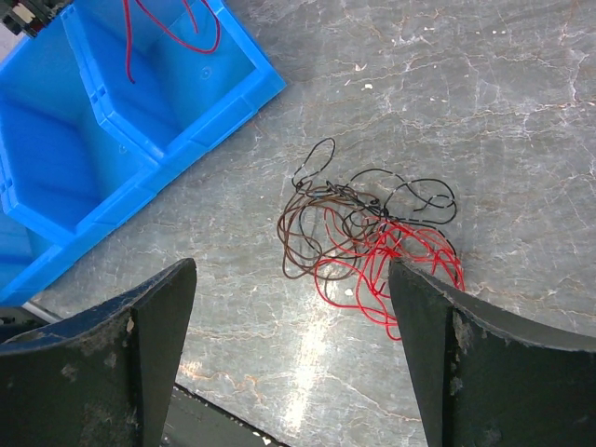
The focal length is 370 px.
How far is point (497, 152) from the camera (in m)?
0.303
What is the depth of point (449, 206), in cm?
29.8
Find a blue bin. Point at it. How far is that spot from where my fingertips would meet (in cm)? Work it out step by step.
Where the fingertips would meet: pixel (290, 268), depth ~ 14.9 cm
Blue bin: pixel (94, 142), depth ~ 51.3 cm
Ahead = object depth - fingertip depth = 51.3 - 14.9 = 36.4 cm
Right of the fingertips ~ -28.5 cm
Down from the fingertips ~ -13.5 cm
Total distance = sqrt(ahead**2 + right**2 + down**2) = sqrt(36.4**2 + (-28.5)**2 + (-13.5)**2) = 48.2 cm
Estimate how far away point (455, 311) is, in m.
0.091
